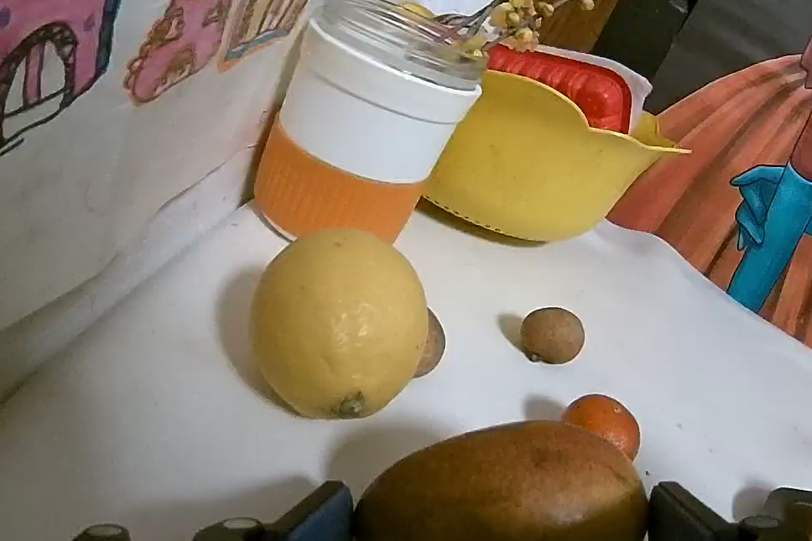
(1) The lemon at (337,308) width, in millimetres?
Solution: 52
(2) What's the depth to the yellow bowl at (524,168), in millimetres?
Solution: 328
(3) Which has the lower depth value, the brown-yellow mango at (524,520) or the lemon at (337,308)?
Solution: brown-yellow mango
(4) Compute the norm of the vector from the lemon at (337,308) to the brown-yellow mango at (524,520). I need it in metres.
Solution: 0.078
